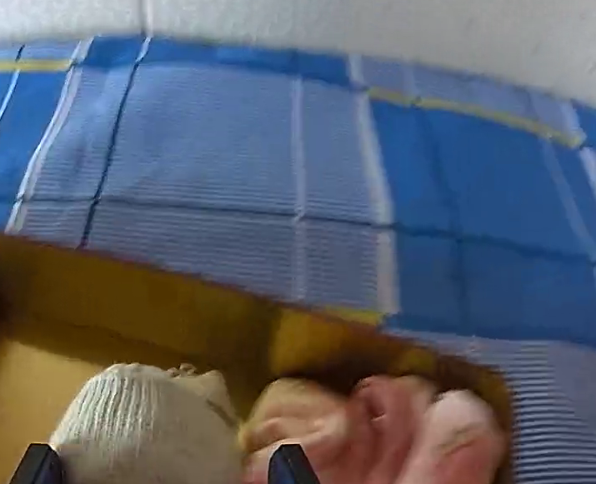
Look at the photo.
farther from lens, the surface at (x=494, y=84) or the surface at (x=163, y=179) - the surface at (x=494, y=84)
farther from lens, the surface at (x=106, y=344) or the surface at (x=5, y=206) - the surface at (x=5, y=206)
farther from lens, the surface at (x=513, y=87) or the surface at (x=368, y=145) - the surface at (x=513, y=87)
the surface at (x=453, y=90) camera depth - 13.7 inches
